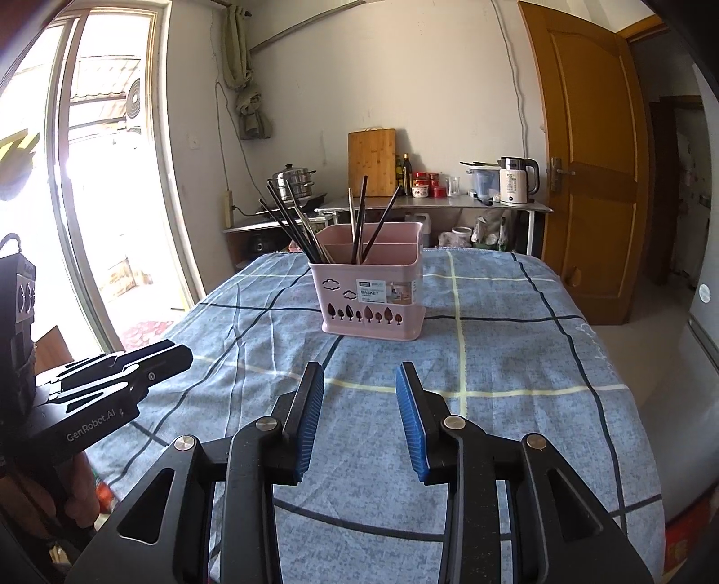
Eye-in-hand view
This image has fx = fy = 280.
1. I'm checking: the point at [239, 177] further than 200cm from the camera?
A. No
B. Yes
A
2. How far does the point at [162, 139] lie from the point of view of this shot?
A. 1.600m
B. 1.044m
B
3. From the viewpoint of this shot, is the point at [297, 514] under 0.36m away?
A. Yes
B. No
A
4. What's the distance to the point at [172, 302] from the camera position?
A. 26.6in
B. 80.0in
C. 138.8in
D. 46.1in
B
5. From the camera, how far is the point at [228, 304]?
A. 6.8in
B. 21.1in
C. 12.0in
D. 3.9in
B
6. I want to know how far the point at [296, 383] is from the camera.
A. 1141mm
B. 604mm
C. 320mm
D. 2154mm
C
